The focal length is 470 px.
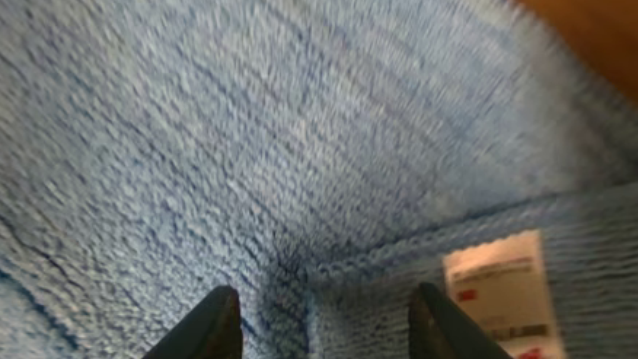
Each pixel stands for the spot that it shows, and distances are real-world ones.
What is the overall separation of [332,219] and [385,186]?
0.60 inches

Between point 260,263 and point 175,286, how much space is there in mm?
22

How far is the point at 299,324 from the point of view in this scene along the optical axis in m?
0.115

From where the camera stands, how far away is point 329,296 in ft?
0.377

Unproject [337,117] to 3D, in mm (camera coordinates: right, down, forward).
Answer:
(5, -16, 118)

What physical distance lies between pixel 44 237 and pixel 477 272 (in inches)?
4.18

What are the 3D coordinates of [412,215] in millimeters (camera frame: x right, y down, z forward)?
(23, 8, 116)

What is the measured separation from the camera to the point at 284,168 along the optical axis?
118mm

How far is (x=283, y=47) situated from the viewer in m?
0.120

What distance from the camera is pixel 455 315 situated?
0.259 ft

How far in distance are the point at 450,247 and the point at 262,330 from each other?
4.9cm

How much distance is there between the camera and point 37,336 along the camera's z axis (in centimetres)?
11.7

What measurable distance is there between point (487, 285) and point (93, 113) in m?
0.106

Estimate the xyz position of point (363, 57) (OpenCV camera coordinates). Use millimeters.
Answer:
(11, -31, 119)

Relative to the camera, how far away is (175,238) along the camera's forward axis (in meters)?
0.117

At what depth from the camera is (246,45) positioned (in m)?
0.120

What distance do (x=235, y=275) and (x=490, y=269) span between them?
0.199 feet

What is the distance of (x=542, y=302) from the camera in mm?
111
